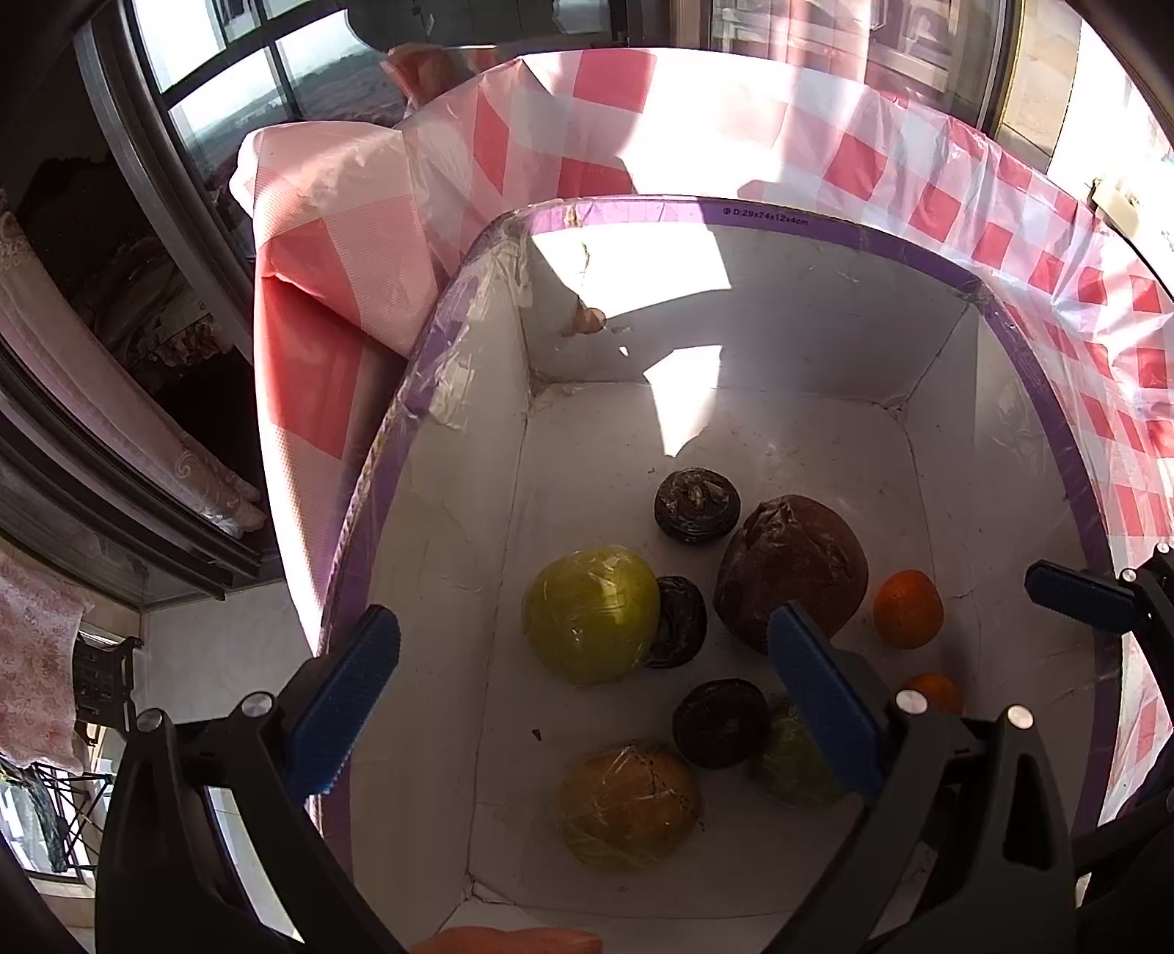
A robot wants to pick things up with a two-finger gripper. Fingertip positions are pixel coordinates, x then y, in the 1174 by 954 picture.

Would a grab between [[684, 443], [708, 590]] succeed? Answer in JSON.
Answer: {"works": true}

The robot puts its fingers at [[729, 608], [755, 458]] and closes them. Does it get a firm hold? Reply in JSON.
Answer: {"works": false, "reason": "slips"}

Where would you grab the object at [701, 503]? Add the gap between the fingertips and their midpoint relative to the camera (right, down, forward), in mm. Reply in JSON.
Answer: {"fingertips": [[637, 490], [754, 534]], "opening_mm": 63, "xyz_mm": [55, 15, 220]}

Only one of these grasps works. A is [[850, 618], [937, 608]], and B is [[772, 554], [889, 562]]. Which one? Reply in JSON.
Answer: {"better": "A", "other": "finger_hits_object"}

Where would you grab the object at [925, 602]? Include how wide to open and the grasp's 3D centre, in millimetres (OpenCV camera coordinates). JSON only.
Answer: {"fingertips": [[886, 567], [905, 663]], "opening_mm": 52, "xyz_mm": [158, 67, 182]}

